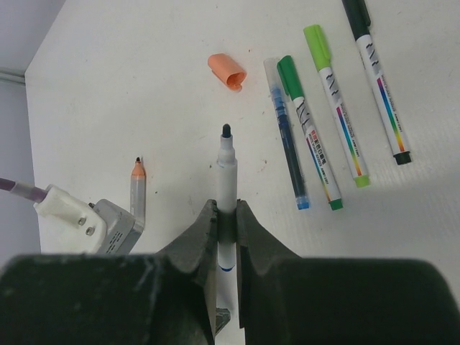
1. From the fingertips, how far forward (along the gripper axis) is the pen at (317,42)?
14.6 cm.
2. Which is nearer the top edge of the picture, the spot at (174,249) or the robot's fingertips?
The robot's fingertips.
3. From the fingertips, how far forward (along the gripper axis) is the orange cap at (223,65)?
18.1 cm.
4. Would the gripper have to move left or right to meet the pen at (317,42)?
Right.
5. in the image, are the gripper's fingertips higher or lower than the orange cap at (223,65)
Lower.
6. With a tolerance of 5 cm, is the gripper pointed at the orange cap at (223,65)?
Yes.
